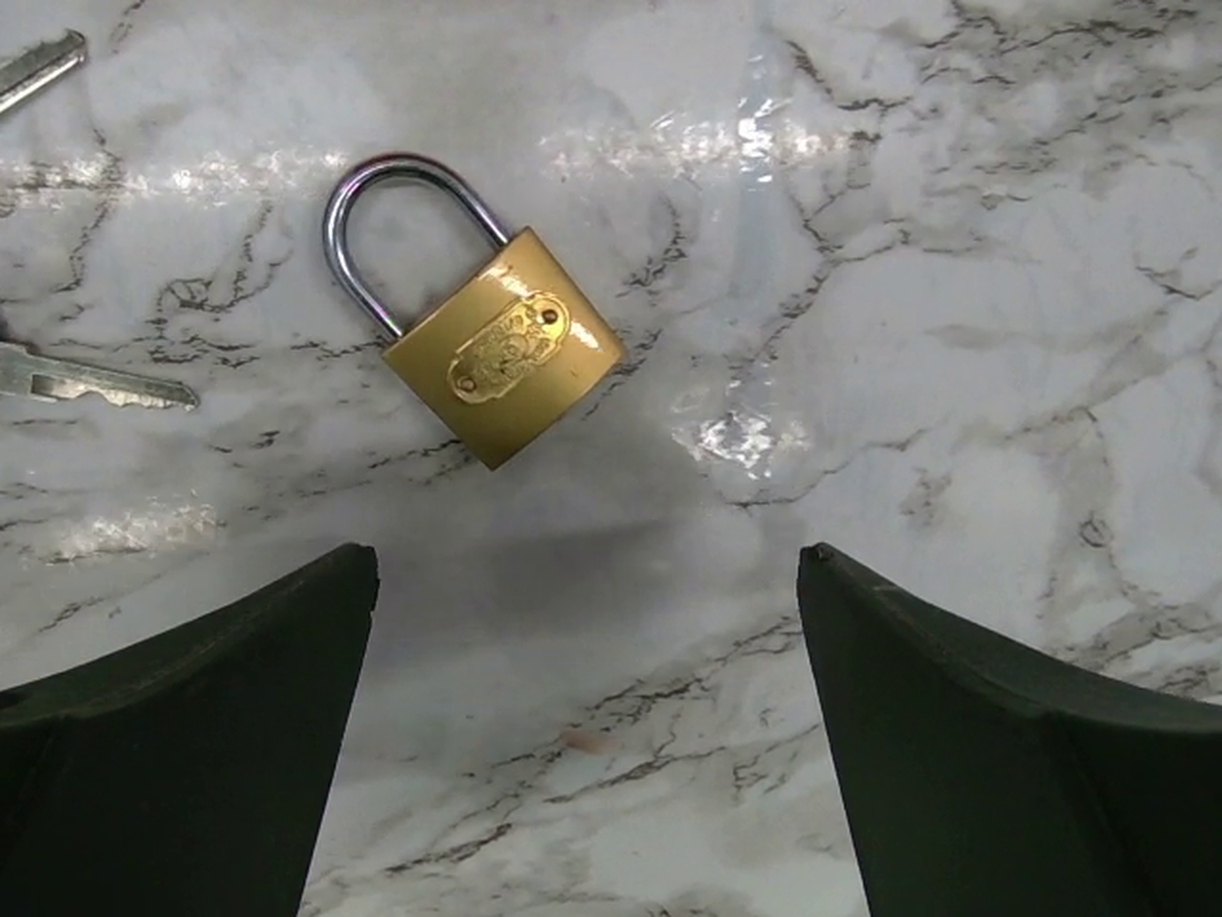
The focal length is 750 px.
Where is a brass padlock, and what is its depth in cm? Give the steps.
Pixel: (516, 348)
Edges: (352, 172), (561, 413)
Apparent size = √((561 - 352)² + (413 - 172)²) = 319 px
True size ≈ 5.8 cm
Distance from the camera = focal length · true size / apparent size = 750 · 5.8 / 319 = 13.6 cm
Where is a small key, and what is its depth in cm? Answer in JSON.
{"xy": [35, 377], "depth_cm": 12.9}
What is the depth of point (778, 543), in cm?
18.3
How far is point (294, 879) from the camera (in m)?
0.112
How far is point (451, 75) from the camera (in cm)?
13.6
